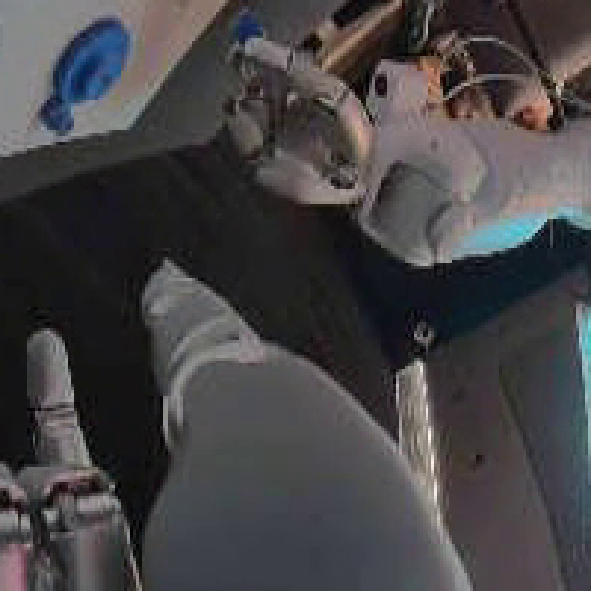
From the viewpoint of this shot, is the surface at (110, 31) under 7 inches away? no
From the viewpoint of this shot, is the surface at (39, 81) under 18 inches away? yes
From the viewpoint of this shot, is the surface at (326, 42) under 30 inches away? no
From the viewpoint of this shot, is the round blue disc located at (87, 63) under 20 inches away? yes
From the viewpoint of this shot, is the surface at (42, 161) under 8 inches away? no
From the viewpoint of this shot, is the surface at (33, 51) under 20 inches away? yes
